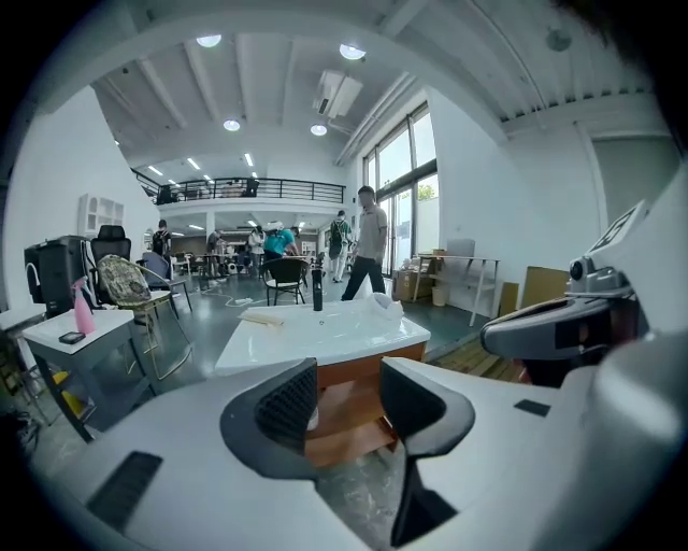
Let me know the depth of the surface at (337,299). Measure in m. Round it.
2.59m.
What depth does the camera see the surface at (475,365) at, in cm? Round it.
104cm.
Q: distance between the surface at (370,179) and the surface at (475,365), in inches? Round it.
218in.
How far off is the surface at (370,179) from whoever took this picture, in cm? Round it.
485cm.
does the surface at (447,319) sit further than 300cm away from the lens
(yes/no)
No.
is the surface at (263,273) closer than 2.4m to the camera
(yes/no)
Yes.
